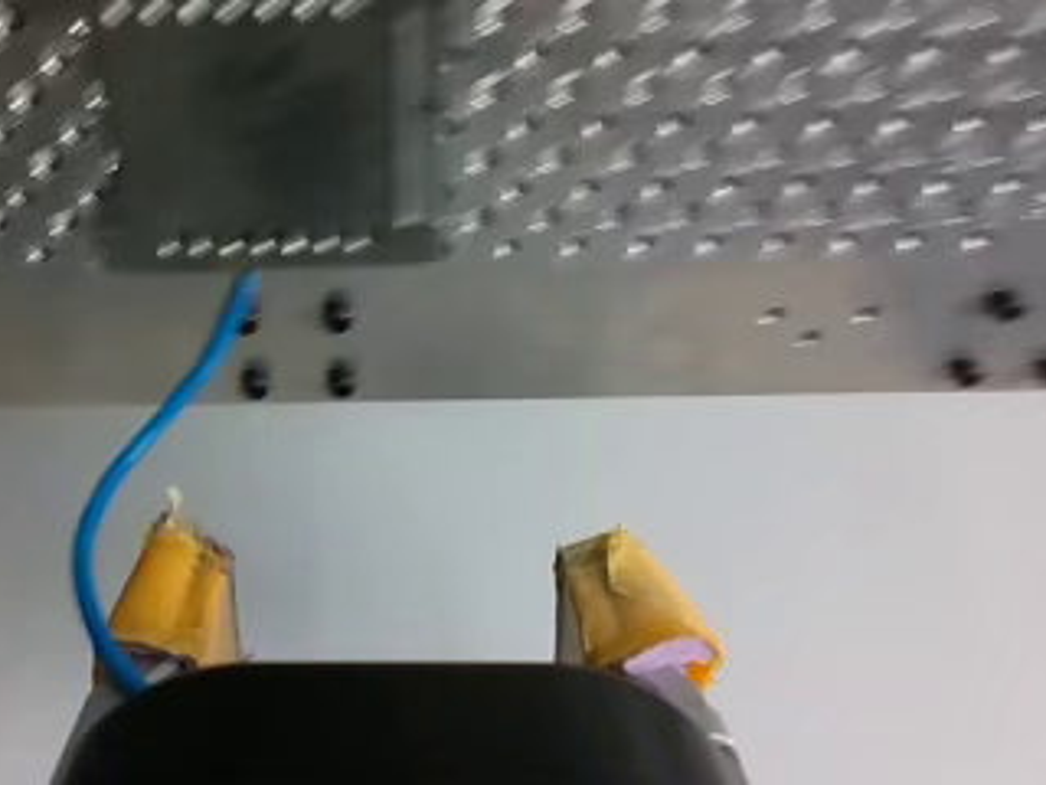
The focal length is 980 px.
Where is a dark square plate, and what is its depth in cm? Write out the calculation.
Location: (259, 148)
Edges: (113, 140), (429, 130)
Size in the image = sqrt((429 - 113)^2 + (140 - 130)^2) = 316 px
True size ≈ 8.6 cm
Depth = focal length * true size / size in the image = 980 * 8.6 / 316 = 26.7 cm
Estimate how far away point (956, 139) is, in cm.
26.9
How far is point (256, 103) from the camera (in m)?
0.259
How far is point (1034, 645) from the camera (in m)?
0.492
